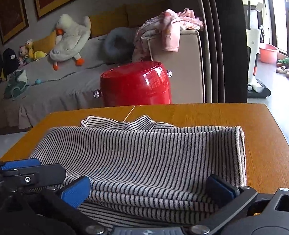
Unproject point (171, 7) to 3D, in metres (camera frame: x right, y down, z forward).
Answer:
(0.236, -1.000, 1.388)

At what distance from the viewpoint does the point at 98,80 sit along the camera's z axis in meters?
1.066

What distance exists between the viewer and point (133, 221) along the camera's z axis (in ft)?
0.475

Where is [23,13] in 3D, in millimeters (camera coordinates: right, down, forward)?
(-1614, -1451, 1699)

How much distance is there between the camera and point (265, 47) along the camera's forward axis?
2.778 m

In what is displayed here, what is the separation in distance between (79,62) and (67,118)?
1.354 meters

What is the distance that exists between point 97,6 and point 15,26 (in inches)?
54.38

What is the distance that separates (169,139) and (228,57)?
1.225 m

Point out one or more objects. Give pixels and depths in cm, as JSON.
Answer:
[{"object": "bench", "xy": [270, 140], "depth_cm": 20.6}]

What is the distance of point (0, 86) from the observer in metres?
1.860

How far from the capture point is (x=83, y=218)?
0.197ft

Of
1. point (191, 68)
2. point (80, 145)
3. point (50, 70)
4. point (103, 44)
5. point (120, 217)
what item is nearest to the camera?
point (120, 217)

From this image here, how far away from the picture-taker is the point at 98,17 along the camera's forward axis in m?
1.528

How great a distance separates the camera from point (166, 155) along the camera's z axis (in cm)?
18.1

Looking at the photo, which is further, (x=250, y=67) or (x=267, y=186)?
(x=250, y=67)

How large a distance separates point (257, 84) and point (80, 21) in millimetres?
1920

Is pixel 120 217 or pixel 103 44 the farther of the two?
pixel 103 44

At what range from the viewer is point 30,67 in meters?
1.812
